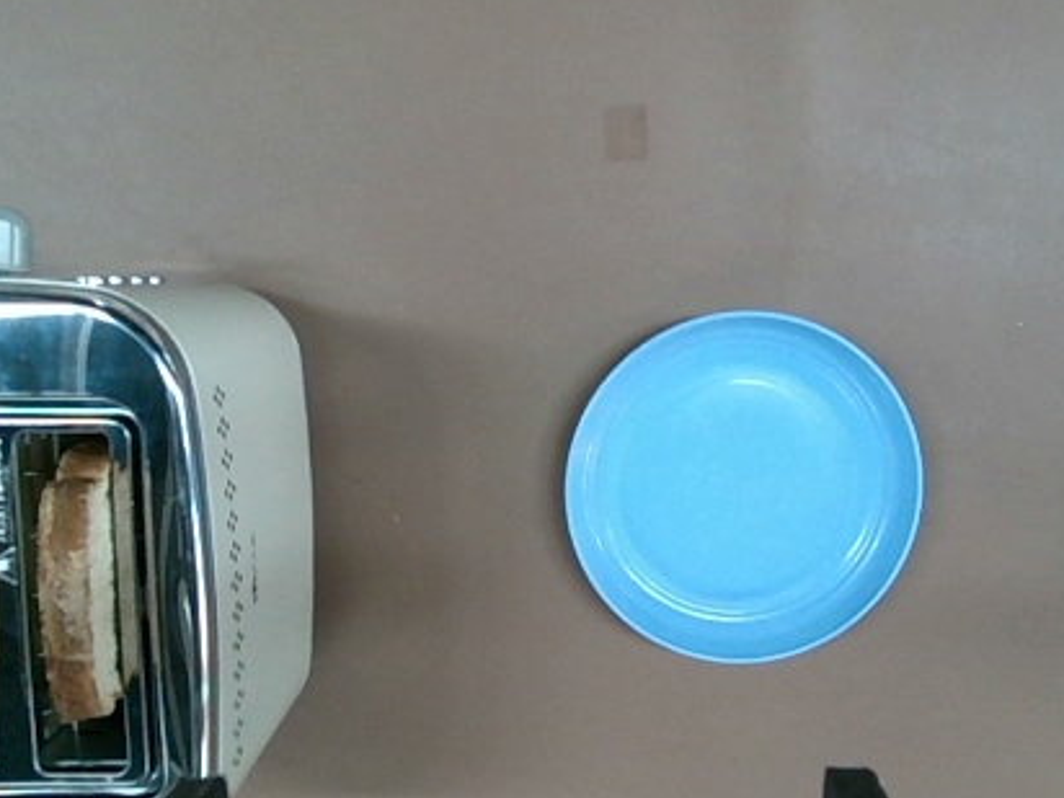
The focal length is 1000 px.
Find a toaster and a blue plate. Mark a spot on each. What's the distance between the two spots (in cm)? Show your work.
Toaster: pixel (1, 368), depth ≈ 37.0 cm
Blue plate: pixel (747, 455), depth ≈ 56.6 cm
Offset in the image plane ≈ 30.9 cm
Depth offset = 56.6 - 37.0 = 19.6 cm
Distance = √(offset in the image plane² + depth offset²) = √(30.9² + 19.6²) = 36.6 cm
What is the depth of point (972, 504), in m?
0.581
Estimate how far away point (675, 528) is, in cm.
57.0
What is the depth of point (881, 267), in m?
0.559
